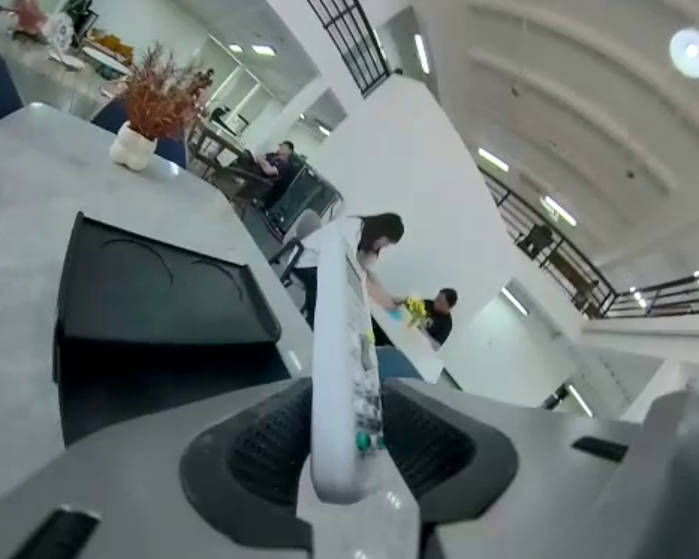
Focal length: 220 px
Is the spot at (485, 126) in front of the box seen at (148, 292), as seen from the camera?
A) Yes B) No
B) No
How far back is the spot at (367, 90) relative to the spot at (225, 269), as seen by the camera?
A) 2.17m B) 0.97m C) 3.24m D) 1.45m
C) 3.24m
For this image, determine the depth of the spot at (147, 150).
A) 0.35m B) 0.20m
A) 0.35m
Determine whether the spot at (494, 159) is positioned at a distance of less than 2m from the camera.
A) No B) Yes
A) No
